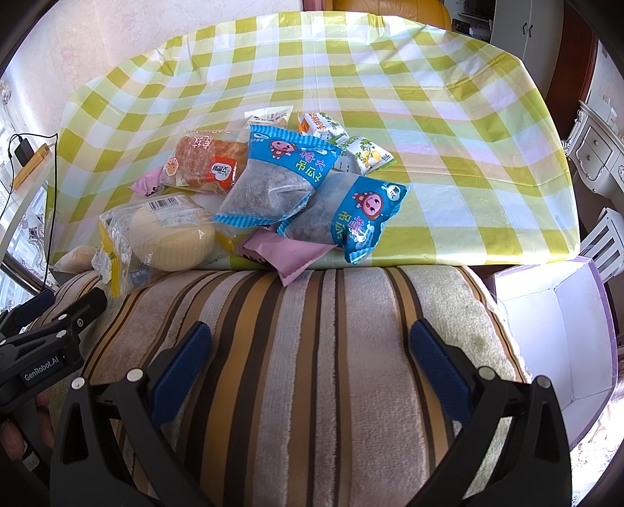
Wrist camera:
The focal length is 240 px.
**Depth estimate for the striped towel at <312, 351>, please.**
The striped towel at <312, 351> sits about 10.0 cm away.

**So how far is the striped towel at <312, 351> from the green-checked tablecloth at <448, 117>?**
About 40.7 cm, straight-line.

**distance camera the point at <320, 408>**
I'd say 7.8 cm.

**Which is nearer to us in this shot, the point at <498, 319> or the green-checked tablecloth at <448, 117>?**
Closer: the point at <498, 319>

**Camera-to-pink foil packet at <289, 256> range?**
I'd estimate 14.3 cm.

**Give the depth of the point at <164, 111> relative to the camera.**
About 37.6 cm from the camera.

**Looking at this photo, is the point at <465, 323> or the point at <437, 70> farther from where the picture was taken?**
I think the point at <437, 70>.

